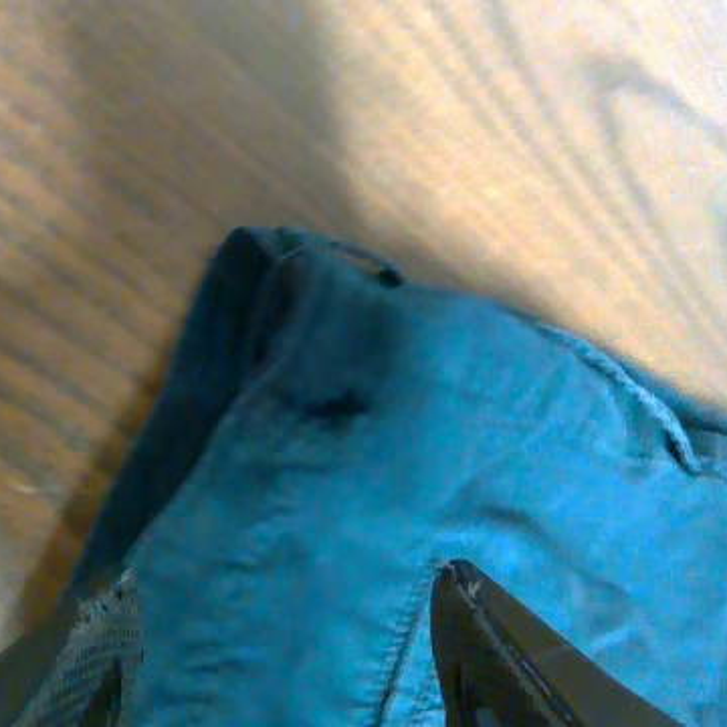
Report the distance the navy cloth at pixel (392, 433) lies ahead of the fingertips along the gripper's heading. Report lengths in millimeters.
About 102 mm along the axis.
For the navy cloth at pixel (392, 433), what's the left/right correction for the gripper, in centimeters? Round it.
It comes to 3 cm right.
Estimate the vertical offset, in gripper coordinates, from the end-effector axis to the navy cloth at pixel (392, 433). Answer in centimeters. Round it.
The gripper should go 4 cm down.
